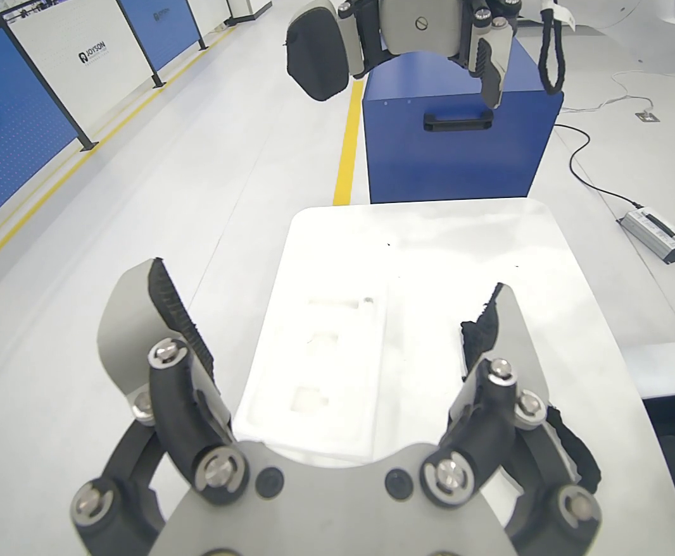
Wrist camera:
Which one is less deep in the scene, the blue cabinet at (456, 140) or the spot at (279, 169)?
The blue cabinet at (456, 140)
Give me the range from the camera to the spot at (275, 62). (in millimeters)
3472 mm
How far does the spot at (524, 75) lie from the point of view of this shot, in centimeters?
62.8 cm
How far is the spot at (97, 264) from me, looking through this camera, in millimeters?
1721 mm
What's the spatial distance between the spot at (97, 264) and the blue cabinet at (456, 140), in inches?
78.5 in
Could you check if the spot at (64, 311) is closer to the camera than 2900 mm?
Yes
